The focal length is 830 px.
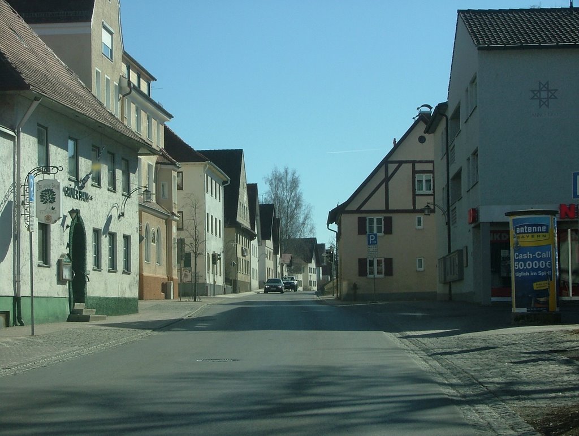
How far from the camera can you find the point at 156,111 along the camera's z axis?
48938 millimetres

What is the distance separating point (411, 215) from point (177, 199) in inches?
730

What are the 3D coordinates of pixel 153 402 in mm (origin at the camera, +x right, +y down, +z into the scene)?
(-1482, 2009, 9016)

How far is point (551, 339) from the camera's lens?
15539 millimetres

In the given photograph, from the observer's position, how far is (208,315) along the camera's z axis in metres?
27.6

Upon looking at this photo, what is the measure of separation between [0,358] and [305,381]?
6.16 m

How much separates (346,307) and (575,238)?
965 cm

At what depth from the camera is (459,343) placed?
16.4 meters

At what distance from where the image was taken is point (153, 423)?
780cm

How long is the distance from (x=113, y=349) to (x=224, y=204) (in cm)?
6321

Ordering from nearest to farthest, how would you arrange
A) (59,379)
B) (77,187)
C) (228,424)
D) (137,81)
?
1. (228,424)
2. (59,379)
3. (77,187)
4. (137,81)

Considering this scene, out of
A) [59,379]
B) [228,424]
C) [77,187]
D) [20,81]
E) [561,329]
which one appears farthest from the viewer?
[77,187]

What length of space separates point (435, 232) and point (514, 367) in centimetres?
4070

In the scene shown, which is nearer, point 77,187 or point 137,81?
point 77,187

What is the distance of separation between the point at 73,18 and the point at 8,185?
14.5 meters

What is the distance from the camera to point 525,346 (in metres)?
14.8

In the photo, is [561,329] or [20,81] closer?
[561,329]

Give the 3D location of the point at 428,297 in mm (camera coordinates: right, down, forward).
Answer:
(8176, 4643, 48531)

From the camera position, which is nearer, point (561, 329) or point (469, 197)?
point (561, 329)

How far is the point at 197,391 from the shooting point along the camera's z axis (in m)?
9.87

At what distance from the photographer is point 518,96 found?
28.8 m

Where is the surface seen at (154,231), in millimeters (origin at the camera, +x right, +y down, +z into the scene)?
(-7498, 720, 45812)

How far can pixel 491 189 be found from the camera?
28703 mm
